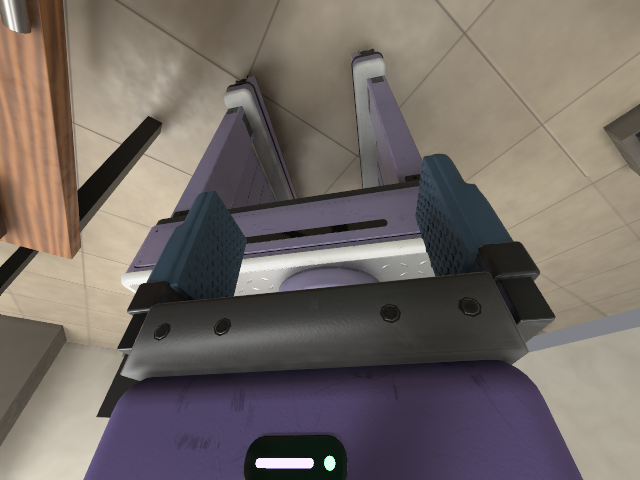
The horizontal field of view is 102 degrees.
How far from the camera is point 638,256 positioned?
1.966m

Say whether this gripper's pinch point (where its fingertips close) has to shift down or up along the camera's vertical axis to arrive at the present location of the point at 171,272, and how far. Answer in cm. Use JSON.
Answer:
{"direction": "down", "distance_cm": 3.0}

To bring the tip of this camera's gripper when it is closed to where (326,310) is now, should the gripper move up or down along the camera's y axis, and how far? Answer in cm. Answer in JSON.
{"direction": "down", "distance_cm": 3.6}

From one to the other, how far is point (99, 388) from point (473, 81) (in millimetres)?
5076

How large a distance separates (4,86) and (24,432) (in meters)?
4.539

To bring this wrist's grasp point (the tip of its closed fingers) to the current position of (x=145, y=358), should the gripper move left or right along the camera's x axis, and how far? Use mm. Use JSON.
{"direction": "left", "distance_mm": 45}

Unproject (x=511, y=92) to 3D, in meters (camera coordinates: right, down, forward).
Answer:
(0.807, -0.621, 1.082)

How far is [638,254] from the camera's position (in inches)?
76.63

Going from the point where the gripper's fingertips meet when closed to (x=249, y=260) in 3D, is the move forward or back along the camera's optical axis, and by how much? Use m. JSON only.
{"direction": "forward", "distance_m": 0.272}

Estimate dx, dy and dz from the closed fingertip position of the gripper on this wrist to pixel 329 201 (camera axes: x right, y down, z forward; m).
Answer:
(0.016, -0.050, 0.326)

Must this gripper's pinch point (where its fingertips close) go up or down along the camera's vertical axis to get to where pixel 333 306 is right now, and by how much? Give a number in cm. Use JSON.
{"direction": "down", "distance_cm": 3.5}

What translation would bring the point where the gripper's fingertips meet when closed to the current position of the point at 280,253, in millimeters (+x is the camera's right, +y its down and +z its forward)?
(-62, 39, 271)

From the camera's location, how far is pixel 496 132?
1216mm

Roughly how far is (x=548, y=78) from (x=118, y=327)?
431.3 cm

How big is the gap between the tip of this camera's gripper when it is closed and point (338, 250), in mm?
254

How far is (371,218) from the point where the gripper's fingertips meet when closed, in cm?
28.8

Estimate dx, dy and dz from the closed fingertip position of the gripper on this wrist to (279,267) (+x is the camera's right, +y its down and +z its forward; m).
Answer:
(-0.064, 0.061, 0.271)

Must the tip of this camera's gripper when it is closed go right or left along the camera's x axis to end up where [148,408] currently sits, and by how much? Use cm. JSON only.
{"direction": "left", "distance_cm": 3.9}

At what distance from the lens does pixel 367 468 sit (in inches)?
1.74

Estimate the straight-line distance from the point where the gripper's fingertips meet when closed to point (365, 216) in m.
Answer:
0.291
